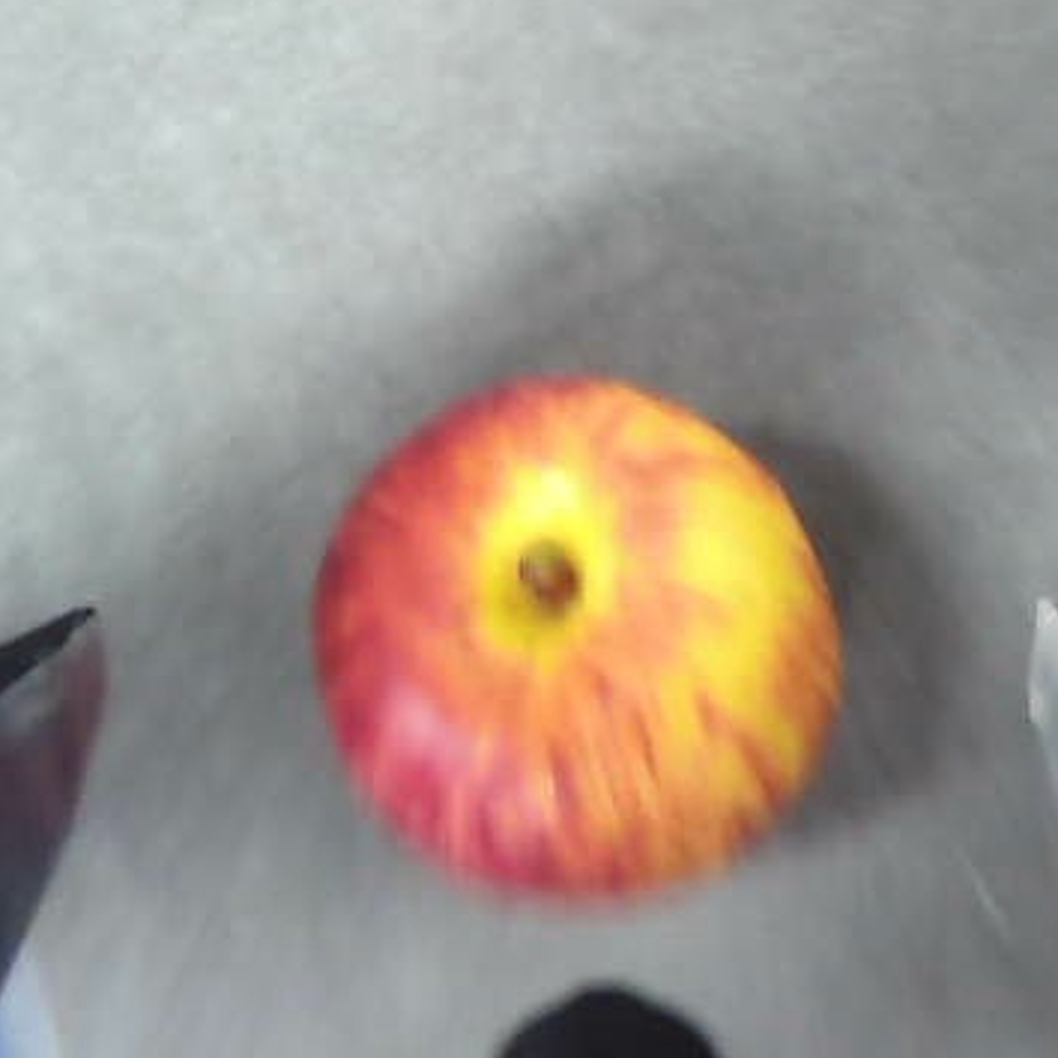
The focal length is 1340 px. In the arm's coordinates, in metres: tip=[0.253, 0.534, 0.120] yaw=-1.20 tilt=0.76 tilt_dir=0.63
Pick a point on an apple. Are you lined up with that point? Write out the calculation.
Apple: pixel (578, 635)
Going straight down, the gripper lands at: (659, 699)
Error right in the image ≈ -0.010 m
Error up in the image ≈ 0.008 m
Image right, in the arm's axes = (cos(yaw), sin(yaw)) = (cos(-1.20), sin(-1.20)) = (0.362, -0.932)
Image up, in the arm's axes = (-sin(yaw), cos(yaw)) = (0.932, 0.362)
Move = error right · image right + error up · image up = -0.010 · (0.362, -0.932) + 0.008 · (0.932, 0.362) = (0.004, 0.012) m
Target = tip + move = (0.253, 0.534) + (0.004, 0.012) = (0.257, 0.546) m
Distance to move = √(0.004² + 0.012²) = 0.013 m
Lined up (within 0.02 m)? 0.013 < 0.02, so yes
